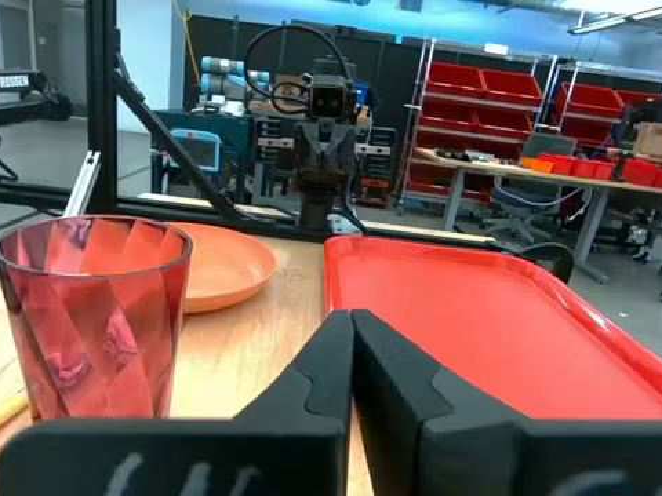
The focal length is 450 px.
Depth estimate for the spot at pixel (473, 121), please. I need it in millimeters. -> 3919 mm
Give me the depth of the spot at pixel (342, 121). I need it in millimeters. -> 570 mm
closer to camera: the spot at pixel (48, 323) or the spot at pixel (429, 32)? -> the spot at pixel (48, 323)
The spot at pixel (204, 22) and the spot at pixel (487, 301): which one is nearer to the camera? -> the spot at pixel (487, 301)
